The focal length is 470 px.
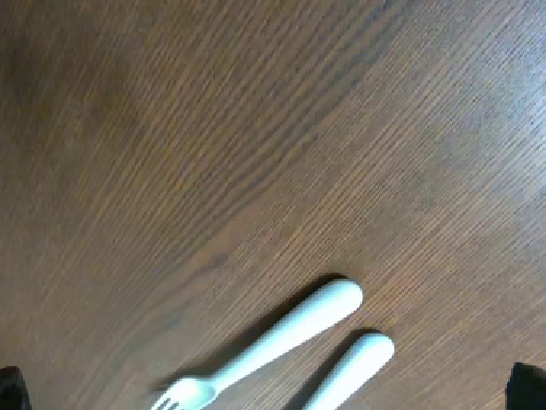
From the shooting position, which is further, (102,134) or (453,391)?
(453,391)

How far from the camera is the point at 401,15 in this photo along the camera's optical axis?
19.4 centimetres

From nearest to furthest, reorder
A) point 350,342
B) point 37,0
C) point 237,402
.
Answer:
point 37,0, point 350,342, point 237,402

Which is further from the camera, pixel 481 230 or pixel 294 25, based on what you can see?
pixel 481 230

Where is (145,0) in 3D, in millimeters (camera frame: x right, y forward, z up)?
(-52, 194, 84)

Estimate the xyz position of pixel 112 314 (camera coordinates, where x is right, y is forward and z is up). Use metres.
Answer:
(-0.092, 0.264, -0.063)

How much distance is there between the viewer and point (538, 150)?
0.22 m

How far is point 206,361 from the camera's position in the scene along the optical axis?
0.28 meters

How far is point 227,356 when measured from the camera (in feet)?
0.90

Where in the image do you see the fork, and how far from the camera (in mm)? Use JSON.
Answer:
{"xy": [253, 356], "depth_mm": 260}

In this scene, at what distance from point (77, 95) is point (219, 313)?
134 mm

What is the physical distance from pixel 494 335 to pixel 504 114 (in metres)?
0.12

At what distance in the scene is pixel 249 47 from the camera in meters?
0.20

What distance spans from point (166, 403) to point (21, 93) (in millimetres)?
194

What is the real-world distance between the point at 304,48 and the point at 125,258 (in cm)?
13.9

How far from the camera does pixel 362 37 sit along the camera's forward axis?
0.20 m

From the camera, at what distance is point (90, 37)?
0.659 ft

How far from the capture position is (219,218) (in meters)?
0.23
